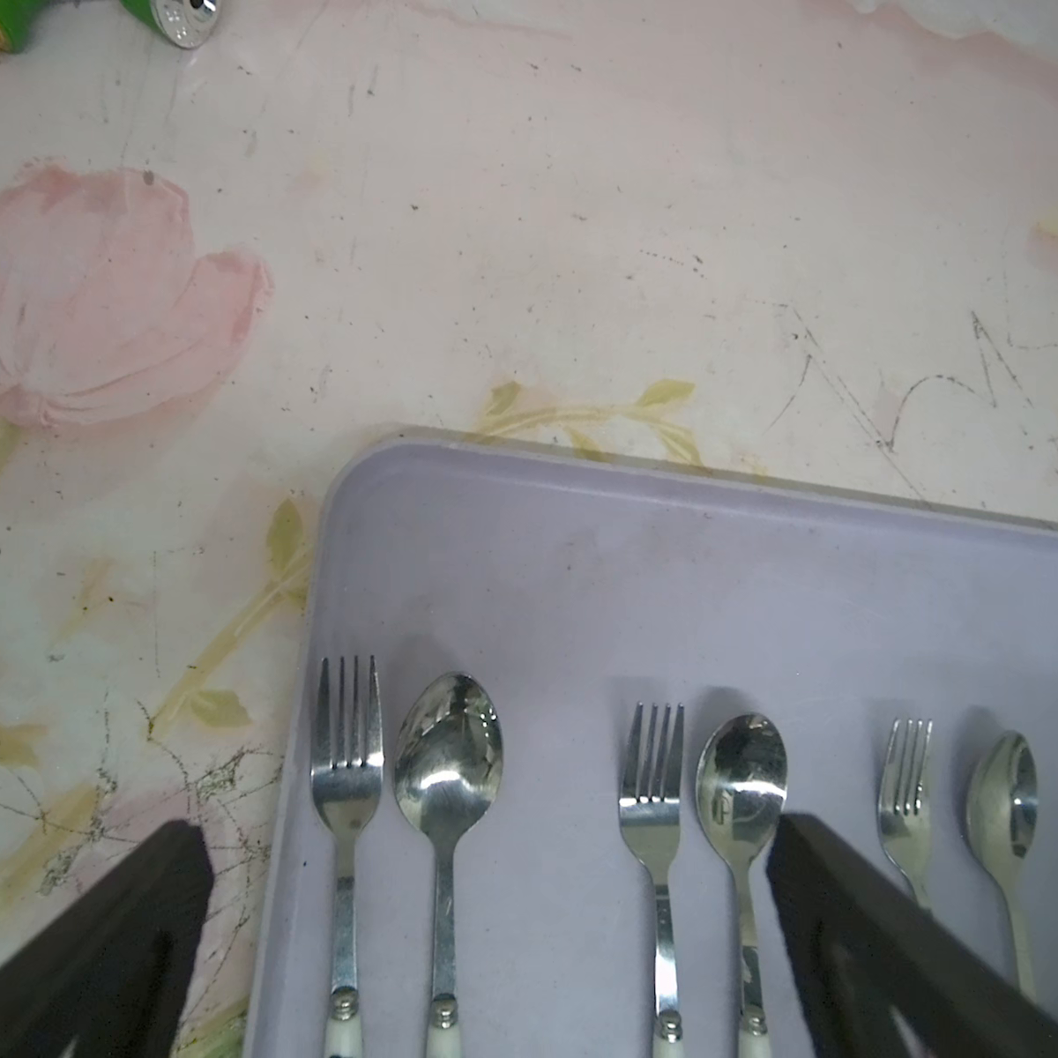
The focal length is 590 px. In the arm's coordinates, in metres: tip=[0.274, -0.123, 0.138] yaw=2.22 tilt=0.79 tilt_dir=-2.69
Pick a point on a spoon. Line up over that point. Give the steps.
Spoon: pixel (450, 733)
Going straight down, the gripper lands at: (430, 782)
Gap right in the image ≈ 0.005 m
Gap up in the image ≈ 0.015 m
Image right, in the arm's axes = (cos(yaw), sin(yaw)) = (cos(2.22), sin(2.22)) = (-0.605, 0.797)
Image up, in the arm's axes = (-sin(yaw), cos(yaw)) = (-0.797, -0.605)
Move = gap right × image right + gap up × image up = 0.005 × (-0.605, 0.797) + 0.015 × (-0.797, -0.605) = (-0.015, -0.005) m
Target = tip + move = (0.274, -0.123) + (-0.015, -0.005) = (0.259, -0.128) m
Distance to move = √((-0.015)² + (-0.005)²) = 0.016 m
Already lined up (within 0.02 m)? 0.016 < 0.02, so yes
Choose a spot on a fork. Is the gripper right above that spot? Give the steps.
Fork: pixel (350, 729)
Going straight down, the gripper lands at: (430, 782)
Gap right in the image ≈ -0.027 m
Gap up in the image ≈ 0.016 m
Image right, in the arm's axes = (cos(yaw), sin(yaw)) = (cos(2.22), sin(2.22)) = (-0.605, 0.797)
Image up, in the arm's axes = (-sin(yaw), cos(yaw)) = (-0.797, -0.605)
Move = gap right × image right + gap up × image up = -0.027 × (-0.605, 0.797) + 0.016 × (-0.797, -0.605) = (0.004, -0.031) m
Target = tip + move = (0.274, -0.123) + (0.004, -0.031) = (0.278, -0.154) m
Distance to move = √(0.004² + (-0.031)²) = 0.031 m
Lined up (within 0.02 m)? 0.031 ≥ 0.02, so no
